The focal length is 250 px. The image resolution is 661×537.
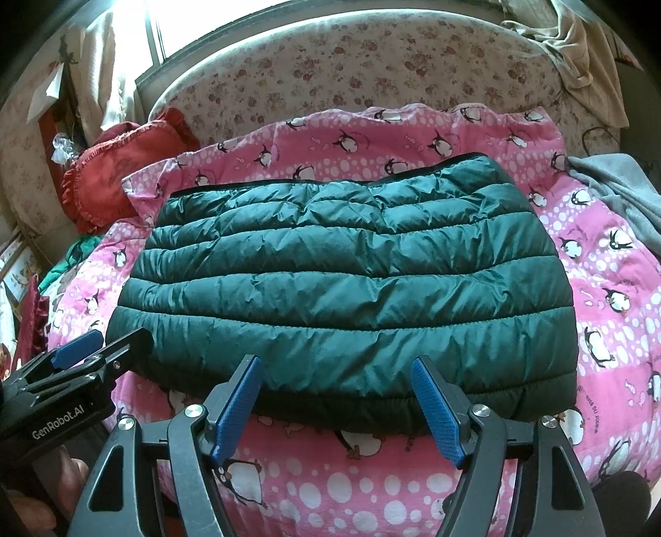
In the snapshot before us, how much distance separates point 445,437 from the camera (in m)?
0.07

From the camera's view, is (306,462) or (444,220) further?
(444,220)

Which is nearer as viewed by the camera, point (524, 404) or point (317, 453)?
point (524, 404)

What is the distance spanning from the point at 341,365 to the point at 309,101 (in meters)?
0.56

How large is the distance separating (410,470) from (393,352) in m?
0.09

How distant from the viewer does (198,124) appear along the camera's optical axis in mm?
526

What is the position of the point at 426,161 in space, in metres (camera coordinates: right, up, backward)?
(0.179, 0.254, -0.421)

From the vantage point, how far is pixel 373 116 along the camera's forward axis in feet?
1.32

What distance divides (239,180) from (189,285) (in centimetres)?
41.6

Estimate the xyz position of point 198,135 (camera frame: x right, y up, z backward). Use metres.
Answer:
(-0.381, 0.446, -0.545)

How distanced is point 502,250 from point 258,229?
19.7 centimetres

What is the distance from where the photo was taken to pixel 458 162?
21.9cm

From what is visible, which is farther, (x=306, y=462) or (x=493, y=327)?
(x=306, y=462)

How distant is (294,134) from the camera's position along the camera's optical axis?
45.5 centimetres

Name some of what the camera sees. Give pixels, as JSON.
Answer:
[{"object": "bright window", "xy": [198, 25]}]

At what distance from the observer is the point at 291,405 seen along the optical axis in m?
0.14

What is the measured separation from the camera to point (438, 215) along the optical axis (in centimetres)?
19.4

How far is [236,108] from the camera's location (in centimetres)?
48.7
